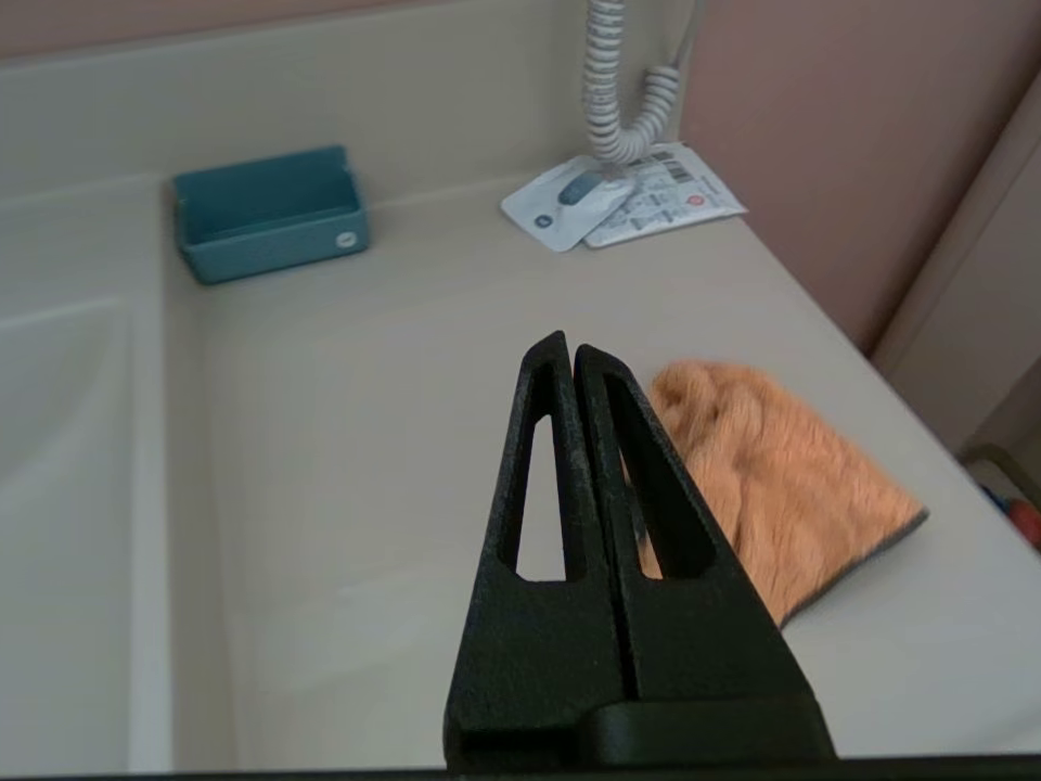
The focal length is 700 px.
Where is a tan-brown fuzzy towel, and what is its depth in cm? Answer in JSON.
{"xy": [810, 508], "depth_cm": 31.3}
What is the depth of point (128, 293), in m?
0.365
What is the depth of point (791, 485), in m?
0.321
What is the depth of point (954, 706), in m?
0.290
